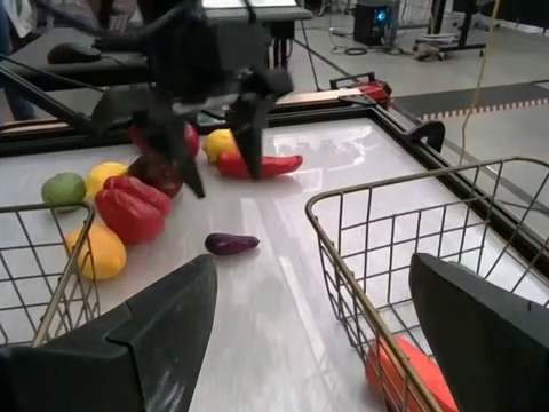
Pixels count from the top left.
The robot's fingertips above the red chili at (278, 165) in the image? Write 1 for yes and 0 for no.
0
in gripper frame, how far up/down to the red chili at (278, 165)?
down by 74 mm
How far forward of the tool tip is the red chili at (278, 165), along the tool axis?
424 mm
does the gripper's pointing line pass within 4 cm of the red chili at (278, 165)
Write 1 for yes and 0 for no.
0
